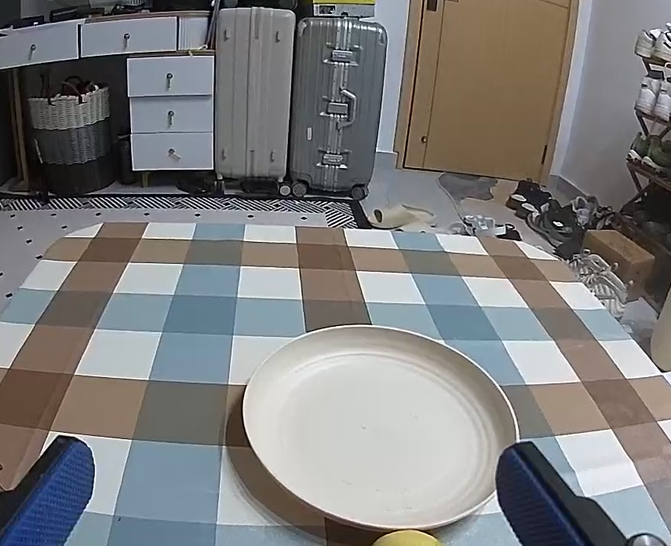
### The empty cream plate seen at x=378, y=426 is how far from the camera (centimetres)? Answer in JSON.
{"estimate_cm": 34.2}

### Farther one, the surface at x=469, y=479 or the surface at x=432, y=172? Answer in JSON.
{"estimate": "surface at x=432, y=172"}

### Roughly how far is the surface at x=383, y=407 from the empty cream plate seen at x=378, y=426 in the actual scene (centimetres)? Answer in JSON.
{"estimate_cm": 2.1}

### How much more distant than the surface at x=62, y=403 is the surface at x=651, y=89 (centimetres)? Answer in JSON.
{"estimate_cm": 110.2}

